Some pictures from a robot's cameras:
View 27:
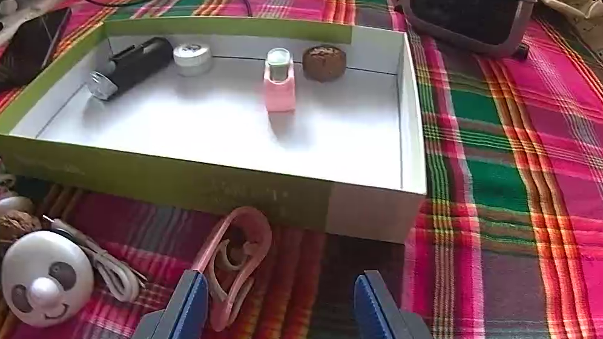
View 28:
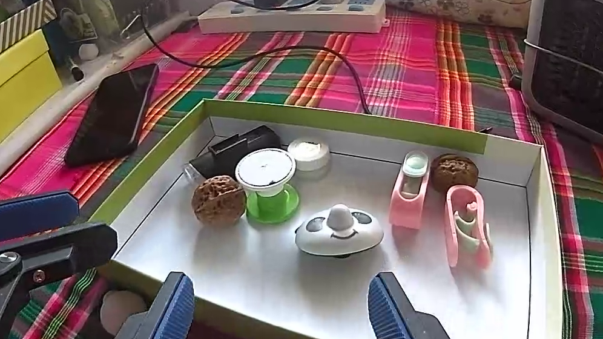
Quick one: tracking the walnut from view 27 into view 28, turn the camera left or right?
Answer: left
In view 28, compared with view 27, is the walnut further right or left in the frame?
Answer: left
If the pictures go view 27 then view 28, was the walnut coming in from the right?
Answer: yes
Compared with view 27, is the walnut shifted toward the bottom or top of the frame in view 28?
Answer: bottom
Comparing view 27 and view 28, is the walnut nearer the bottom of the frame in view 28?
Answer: yes
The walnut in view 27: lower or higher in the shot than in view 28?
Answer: higher
